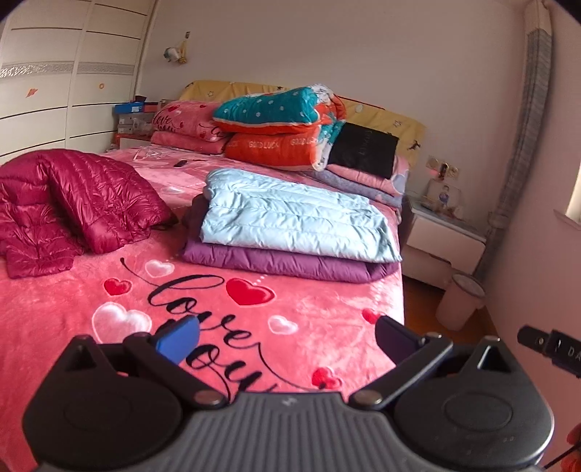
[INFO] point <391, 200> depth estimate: 1.389 m
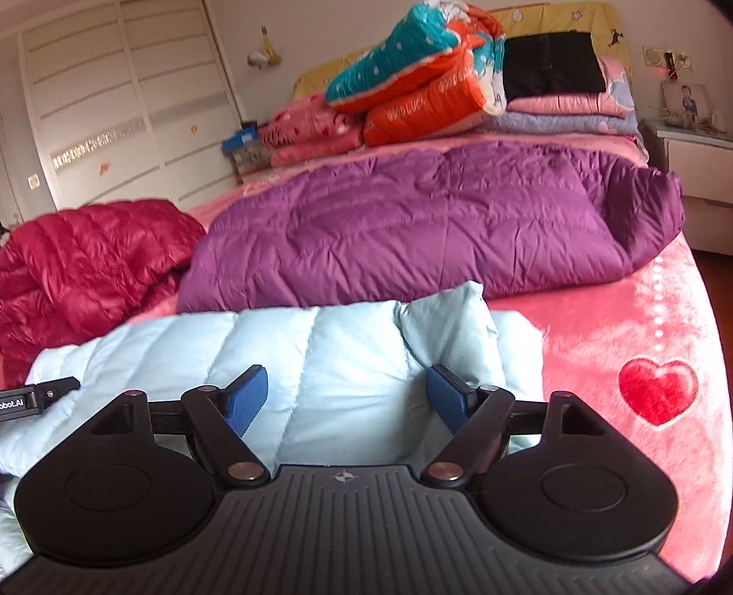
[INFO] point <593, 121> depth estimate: 0.771 m
